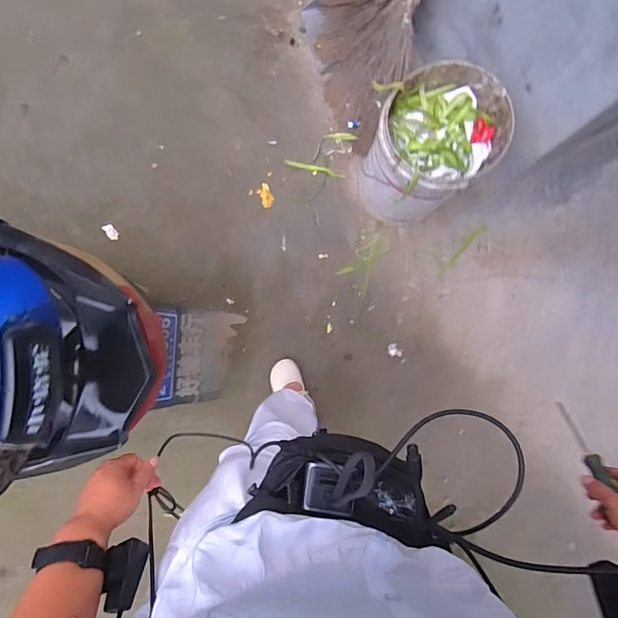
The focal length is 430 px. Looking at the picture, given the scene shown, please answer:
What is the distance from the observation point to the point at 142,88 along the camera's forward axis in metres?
1.410

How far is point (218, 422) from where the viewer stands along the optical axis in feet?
4.225

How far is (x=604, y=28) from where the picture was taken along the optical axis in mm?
1026

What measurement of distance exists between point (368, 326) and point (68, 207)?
101.1cm

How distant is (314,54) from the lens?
1.501 meters

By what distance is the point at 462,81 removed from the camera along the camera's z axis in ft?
3.889

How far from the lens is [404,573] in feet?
1.112

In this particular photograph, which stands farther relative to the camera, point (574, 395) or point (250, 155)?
point (574, 395)

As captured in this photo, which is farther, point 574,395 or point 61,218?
point 574,395

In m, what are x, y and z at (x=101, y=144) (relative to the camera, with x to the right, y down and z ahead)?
(-0.651, -0.505, 1.363)

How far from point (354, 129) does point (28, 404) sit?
4.380 feet

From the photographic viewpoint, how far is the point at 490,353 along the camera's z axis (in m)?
1.477

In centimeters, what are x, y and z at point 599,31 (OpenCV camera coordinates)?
(60.7, -57.7, 103.6)

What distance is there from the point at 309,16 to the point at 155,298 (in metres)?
1.034

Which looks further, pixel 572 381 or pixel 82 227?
pixel 572 381

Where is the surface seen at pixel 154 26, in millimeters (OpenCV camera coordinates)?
(-494, -880, 1438)

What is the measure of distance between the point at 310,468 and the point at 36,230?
1.276m

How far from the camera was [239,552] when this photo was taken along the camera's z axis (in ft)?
1.080

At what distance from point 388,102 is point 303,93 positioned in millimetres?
466

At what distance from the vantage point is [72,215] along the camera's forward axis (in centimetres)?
132.1

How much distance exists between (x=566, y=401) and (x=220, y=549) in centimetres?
157.4
